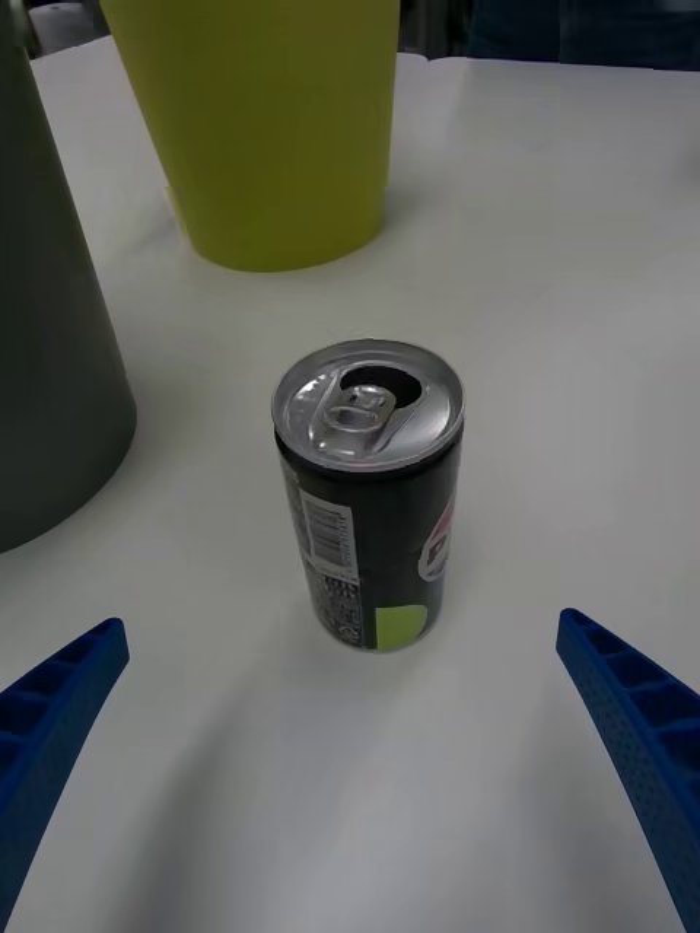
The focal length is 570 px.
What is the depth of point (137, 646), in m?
0.223
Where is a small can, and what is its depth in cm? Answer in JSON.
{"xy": [369, 496], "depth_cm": 14.6}
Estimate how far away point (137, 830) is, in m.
0.181
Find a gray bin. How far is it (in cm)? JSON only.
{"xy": [44, 337], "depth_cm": 22.3}
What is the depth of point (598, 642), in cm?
14.8
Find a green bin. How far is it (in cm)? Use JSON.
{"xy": [263, 133], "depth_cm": 33.4}
